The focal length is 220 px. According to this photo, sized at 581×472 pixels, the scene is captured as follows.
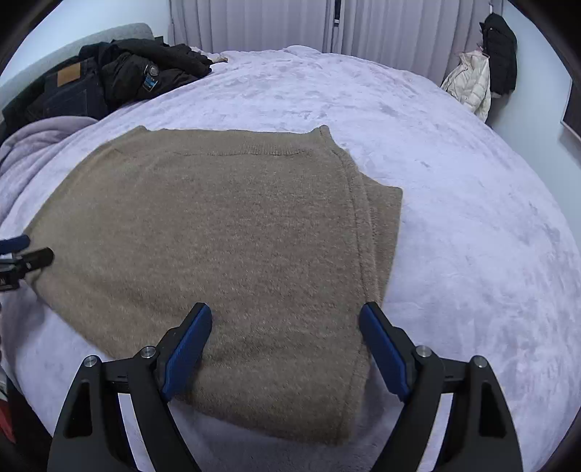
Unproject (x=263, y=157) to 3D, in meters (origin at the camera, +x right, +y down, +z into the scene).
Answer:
(-0.021, -0.092, 0.214)

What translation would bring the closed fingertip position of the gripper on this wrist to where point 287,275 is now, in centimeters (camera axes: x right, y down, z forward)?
(0.0, -2.1, 0.0)

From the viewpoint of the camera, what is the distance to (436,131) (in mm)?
300

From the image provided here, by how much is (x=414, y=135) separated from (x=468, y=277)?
0.841 ft

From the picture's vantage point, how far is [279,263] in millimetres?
134

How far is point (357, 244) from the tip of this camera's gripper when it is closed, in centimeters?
6.2

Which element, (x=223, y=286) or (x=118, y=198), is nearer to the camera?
(x=223, y=286)

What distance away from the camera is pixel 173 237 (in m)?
0.148

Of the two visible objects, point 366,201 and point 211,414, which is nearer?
point 211,414

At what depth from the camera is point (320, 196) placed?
0.553 feet

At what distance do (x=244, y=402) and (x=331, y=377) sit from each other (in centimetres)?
4.4

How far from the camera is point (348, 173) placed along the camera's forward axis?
18.4cm

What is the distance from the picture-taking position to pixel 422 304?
12.5 cm

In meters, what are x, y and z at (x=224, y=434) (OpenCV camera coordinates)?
(-0.031, 0.097, 0.082)

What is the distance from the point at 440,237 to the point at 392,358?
14.2 centimetres

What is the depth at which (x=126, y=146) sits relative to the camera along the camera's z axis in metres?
0.253

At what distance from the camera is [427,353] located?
0.066 metres

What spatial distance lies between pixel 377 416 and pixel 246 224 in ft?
0.483

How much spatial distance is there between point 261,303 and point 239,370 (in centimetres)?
3.8

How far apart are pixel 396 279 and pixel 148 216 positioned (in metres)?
0.199

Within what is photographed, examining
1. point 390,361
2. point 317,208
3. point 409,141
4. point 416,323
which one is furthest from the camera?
point 409,141

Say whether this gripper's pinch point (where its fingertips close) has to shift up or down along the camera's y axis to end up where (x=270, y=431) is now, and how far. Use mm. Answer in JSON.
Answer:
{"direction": "down", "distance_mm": 53}

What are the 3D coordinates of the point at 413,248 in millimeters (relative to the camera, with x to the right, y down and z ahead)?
(100, 1, 154)

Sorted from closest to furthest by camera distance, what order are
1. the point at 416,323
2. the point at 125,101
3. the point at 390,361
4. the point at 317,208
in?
1. the point at 390,361
2. the point at 416,323
3. the point at 317,208
4. the point at 125,101

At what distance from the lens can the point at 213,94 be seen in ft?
1.257

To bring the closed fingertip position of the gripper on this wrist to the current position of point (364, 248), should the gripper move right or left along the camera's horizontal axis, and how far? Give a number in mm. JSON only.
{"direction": "right", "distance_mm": 50}
